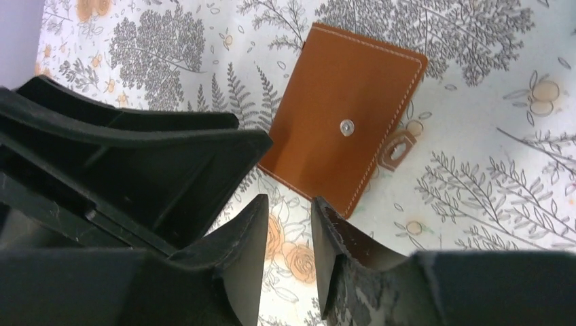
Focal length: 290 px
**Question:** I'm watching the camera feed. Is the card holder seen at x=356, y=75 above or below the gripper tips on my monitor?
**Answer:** above

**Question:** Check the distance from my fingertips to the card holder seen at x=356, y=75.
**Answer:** roughly 3 inches

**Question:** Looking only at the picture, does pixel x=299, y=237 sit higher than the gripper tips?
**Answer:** no

